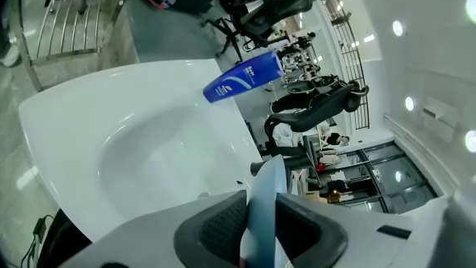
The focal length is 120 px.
- What's the actual width across the blue bottle at pixel (262, 68)?
1: 0.080 meters 2: 0.050 meters
- 2
- Compute the depth of the blue bottle at pixel (262, 68) in camera coordinates.
1: 0.204 meters 2: 0.069 meters 3: 0.099 meters 4: 0.142 meters
- 1
